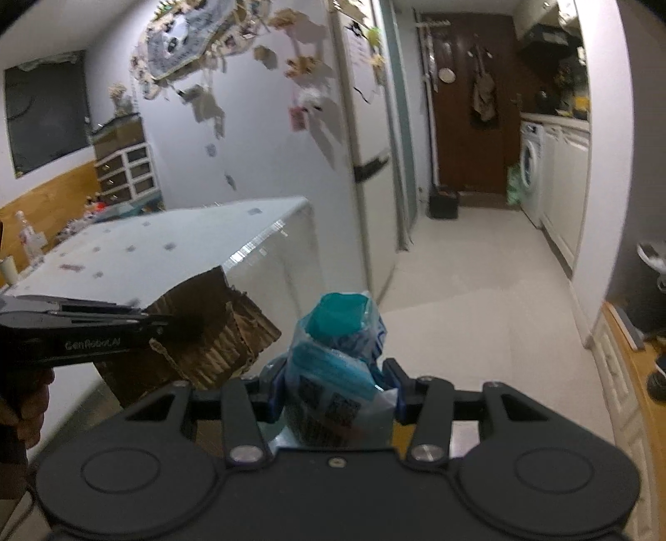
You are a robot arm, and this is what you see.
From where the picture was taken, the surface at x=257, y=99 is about 105.8 cm away.
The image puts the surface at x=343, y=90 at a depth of 97.1 cm.
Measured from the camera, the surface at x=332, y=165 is 113.0 cm away.
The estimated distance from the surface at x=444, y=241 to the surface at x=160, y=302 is 209.9 cm.
